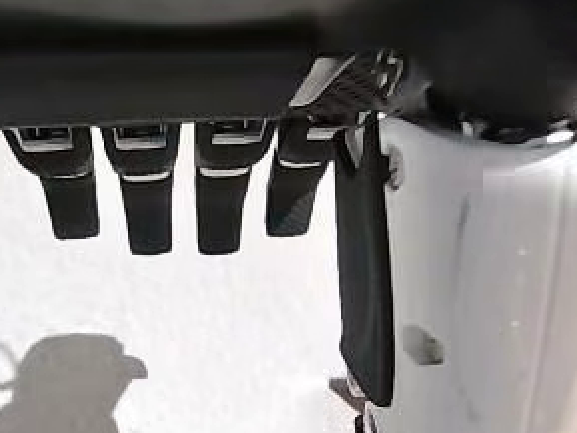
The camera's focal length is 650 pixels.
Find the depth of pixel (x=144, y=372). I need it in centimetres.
About 49.6 centimetres

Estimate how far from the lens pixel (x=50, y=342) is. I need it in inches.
About 18.8 inches

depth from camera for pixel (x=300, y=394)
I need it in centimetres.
About 53.9 centimetres

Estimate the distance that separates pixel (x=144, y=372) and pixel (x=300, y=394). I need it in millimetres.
About 134 millimetres

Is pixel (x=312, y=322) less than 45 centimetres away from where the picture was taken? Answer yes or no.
No

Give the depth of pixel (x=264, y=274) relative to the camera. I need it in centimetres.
About 57.0 centimetres

